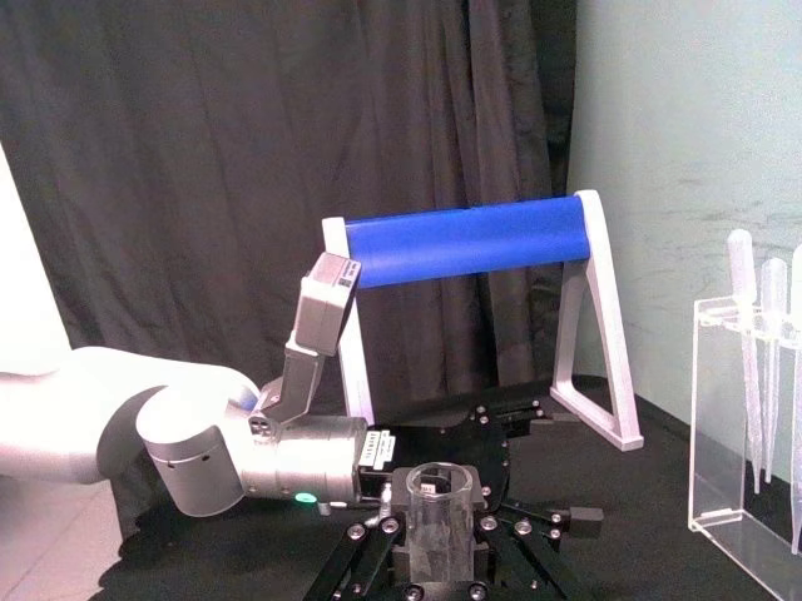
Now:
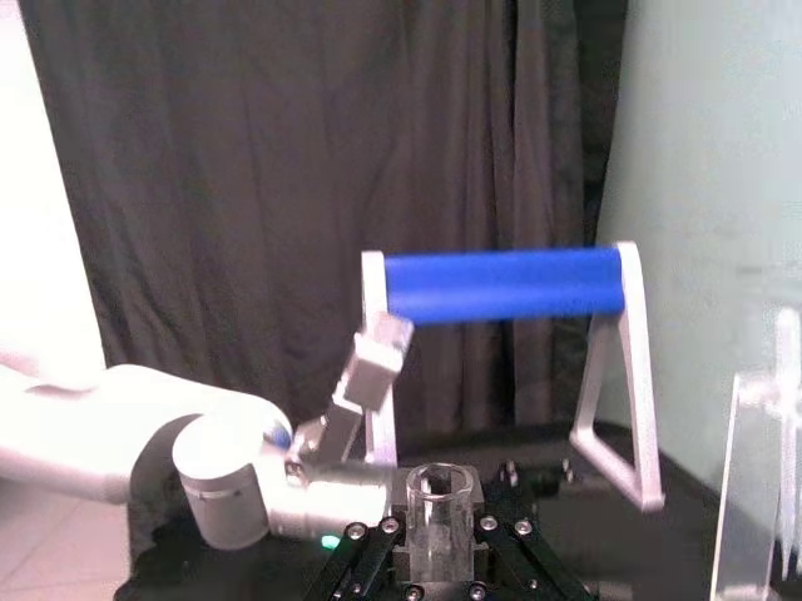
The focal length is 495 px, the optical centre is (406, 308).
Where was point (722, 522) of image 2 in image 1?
[694, 450]
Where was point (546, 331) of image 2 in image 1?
[522, 292]
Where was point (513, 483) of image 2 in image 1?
[483, 422]
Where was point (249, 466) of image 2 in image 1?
[214, 428]
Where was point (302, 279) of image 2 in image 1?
[276, 267]
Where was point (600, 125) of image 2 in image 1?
[561, 86]
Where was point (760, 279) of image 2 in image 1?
[726, 223]
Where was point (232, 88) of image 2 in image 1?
[186, 77]
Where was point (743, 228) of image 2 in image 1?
[706, 174]
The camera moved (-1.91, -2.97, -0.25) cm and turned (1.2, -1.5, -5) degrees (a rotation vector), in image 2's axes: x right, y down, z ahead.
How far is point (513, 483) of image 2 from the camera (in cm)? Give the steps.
Same point in image 1: (483, 422)
Lens distortion: small
Without the rotation = (483, 422) rotated by (-1.2, 1.5, 5) degrees = (486, 440)
Disparity in y = 440 - 483 = -43 px
Pixels from centre = 440 - 308 = 132 px
Depth = (focal length × move down - pixels from centre × move ahead) / disparity = (495 × (-2.97) - 132 × (-0.25)) / (-43) = (-1470.15 - (-33)) / (-43) = -1437.15 / (-43) = 33.4 cm
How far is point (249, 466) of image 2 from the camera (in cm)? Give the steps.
Same point in image 1: (214, 428)
Lens distortion: small
Without the rotation = (214, 428) rotated by (-1.2, 1.5, 5) degrees = (218, 421)
Disparity in y = 421 - 466 = -45 px
Pixels from centre = 421 - 308 = 113 px
Depth = (focal length × move down - pixels from centre × move ahead) / disparity = (495 × (-2.97) - 113 × (-0.25)) / (-45) = (-1470.15 - (-28.25)) / (-45) = -1441.9 / (-45) = 32.0 cm
